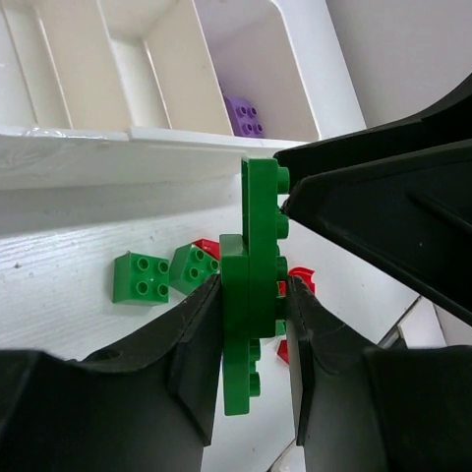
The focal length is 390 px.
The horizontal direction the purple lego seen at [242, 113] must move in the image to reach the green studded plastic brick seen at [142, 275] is left.
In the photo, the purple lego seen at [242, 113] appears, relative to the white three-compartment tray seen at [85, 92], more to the right.
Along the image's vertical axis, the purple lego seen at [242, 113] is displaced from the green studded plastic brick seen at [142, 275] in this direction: up.
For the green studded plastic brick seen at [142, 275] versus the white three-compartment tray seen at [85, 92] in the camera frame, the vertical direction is down.
